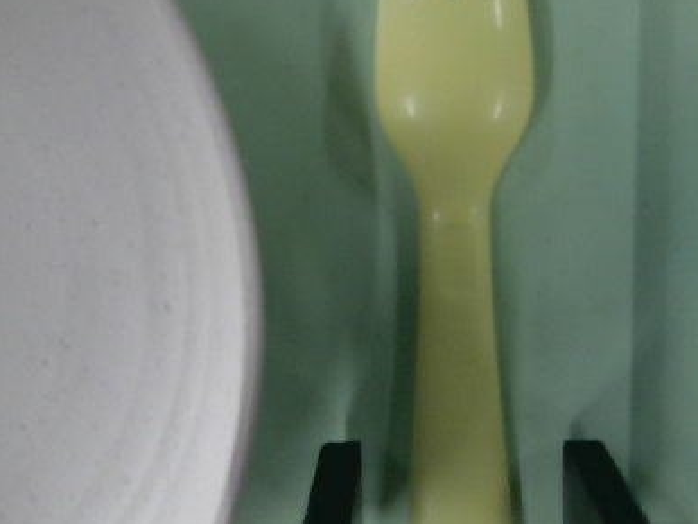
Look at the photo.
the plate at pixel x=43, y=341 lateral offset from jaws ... 7.9cm to the left.
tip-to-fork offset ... 0.2cm to the left / 8.5cm up / 0.6cm back.
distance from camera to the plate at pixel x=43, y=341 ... 15.7cm.
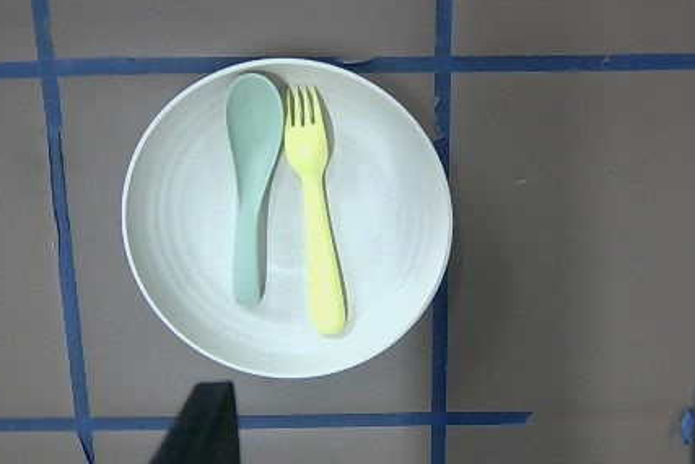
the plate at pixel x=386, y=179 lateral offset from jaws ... 3.3cm to the left.
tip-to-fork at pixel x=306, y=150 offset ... 7.9cm to the left / 1.5cm up / 30.2cm forward.
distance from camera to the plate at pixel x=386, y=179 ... 47.4cm.
